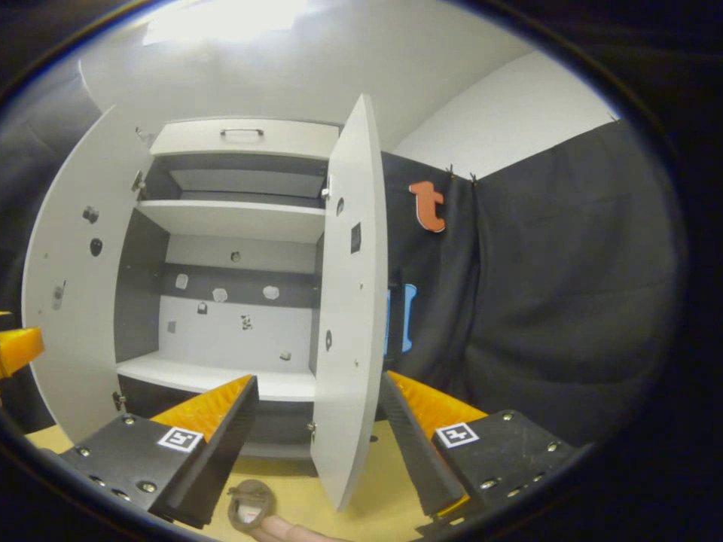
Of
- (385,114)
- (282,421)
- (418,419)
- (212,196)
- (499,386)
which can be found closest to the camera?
(418,419)

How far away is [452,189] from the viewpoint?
1123 mm

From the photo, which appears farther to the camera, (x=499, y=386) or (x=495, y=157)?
(x=495, y=157)

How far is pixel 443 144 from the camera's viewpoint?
4.959 feet

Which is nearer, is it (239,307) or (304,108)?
(239,307)

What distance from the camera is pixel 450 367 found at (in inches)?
39.54

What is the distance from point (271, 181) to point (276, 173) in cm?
5.1

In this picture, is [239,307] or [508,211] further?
[508,211]

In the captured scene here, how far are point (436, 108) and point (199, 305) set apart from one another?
230.8cm

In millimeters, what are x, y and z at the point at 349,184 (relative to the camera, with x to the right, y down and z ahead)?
(-14, -155, 358)

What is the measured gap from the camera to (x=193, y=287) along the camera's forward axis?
0.620 m

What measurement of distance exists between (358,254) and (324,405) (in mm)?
295

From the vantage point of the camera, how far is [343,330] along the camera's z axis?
0.314 m

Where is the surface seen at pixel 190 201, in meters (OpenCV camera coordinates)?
(-0.390, -0.193, 0.438)

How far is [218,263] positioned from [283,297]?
0.250 m

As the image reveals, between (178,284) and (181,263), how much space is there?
8.0 centimetres

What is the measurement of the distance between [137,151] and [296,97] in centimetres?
165.8

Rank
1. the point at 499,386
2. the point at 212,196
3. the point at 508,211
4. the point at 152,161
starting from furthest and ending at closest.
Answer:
the point at 508,211
the point at 499,386
the point at 212,196
the point at 152,161

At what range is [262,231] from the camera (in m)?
0.648

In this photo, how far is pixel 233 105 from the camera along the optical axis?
1.281m

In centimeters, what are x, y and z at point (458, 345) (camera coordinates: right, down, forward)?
(46.7, 38.6, 101.9)

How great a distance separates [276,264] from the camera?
0.734 metres

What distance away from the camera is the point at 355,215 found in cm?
32.0
